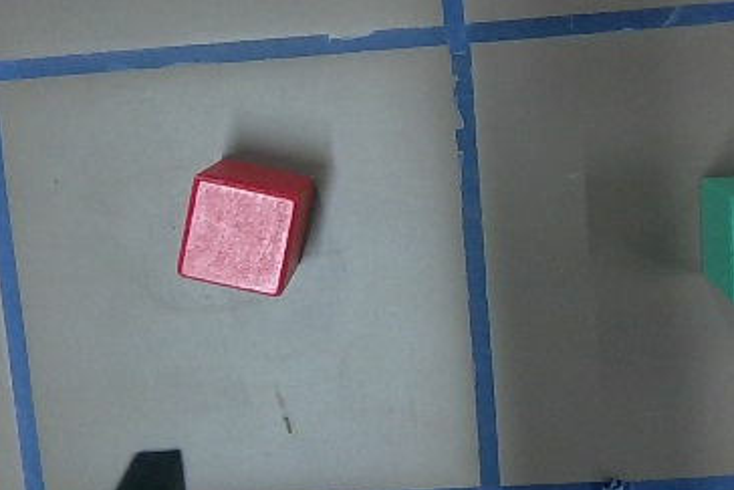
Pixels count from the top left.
Along the camera's viewing axis, the red block at 249,208 is 42 centimetres out.
With respect to the gripper tips, the lateral displacement of the red block at 249,208 is 8 centimetres left.
